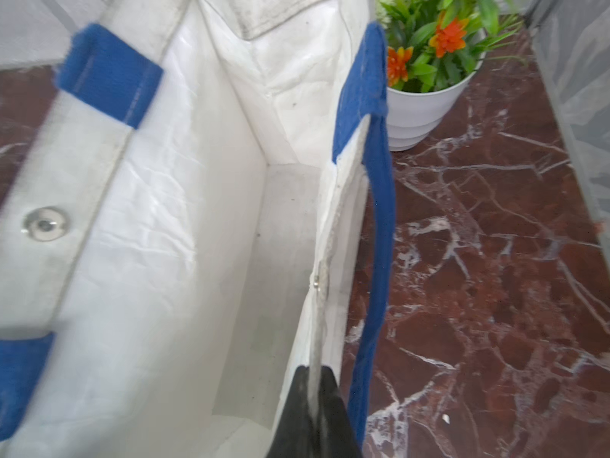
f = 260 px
Question: How far away does the pouch seen at x=151, y=237 sit from the point where this was shot in millimeters?
Answer: ~169 millimetres

Question: Tell me the distance from the viewpoint to pixel x=466, y=416. I need it in millimeters.
Answer: ~258 millimetres

Question: Work out how far pixel x=110, y=41 is from the camera's viewpoint. I need it in millimeters.
Answer: ~141 millimetres

Question: Estimate the camera's range to pixel x=241, y=62. I need it in millimeters.
Answer: ~195 millimetres

Question: camera to pixel x=230, y=33 distance pls
I need it in millimeters.
Answer: ~178 millimetres

Question: Estimate the distance between the camera and pixel x=548, y=201. I need it in millimeters.
Answer: ~314 millimetres

Question: What is the distance between the camera and pixel x=185, y=19 in millimeters?
Answer: ~170 millimetres

